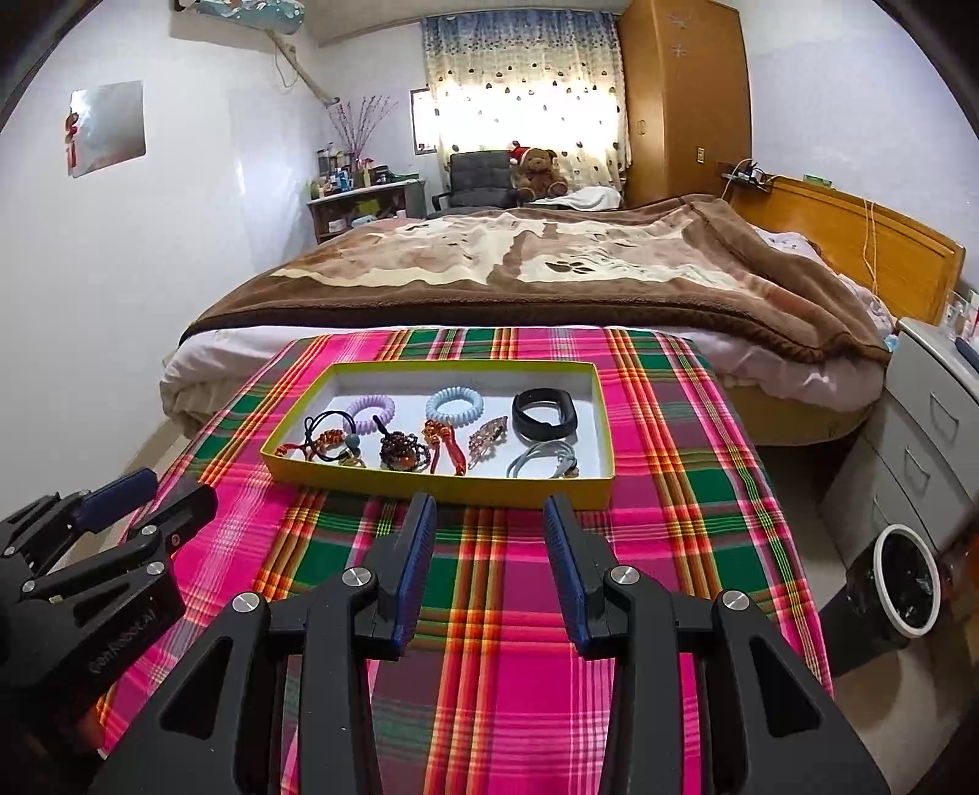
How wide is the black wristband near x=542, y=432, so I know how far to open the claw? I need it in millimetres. 53 mm
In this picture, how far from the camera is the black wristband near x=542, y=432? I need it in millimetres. 301 mm
